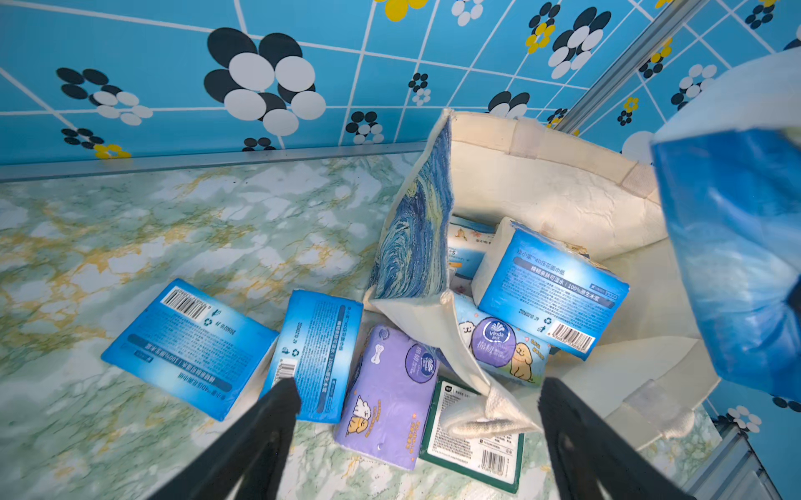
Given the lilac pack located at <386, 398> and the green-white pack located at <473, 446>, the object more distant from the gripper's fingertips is the green-white pack.
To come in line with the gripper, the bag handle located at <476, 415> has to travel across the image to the left.
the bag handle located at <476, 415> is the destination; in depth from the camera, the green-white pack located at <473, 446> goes closer
